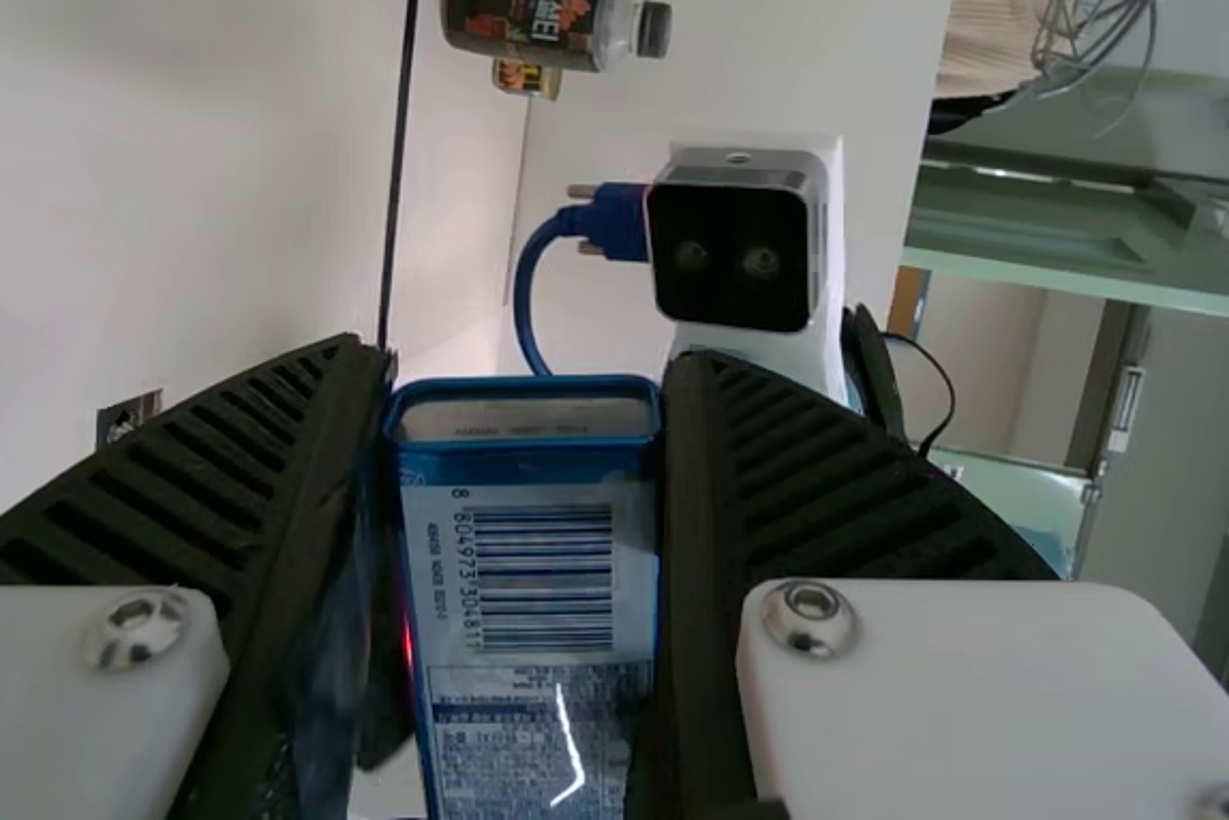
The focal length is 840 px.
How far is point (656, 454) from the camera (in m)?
0.108
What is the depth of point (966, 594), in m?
0.069
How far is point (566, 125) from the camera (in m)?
0.834
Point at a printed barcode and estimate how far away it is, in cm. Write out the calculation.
Pixel: (547, 596)
Edges: (478, 581), (611, 577)
Size in the image = sqrt((611 - 478)^2 + (581 - 577)^2) = 133 px
Physical size: about 1.8 cm
Distance from the camera = focal length * physical size / size in the image = 840 * 1.8 / 133 = 11.4 cm
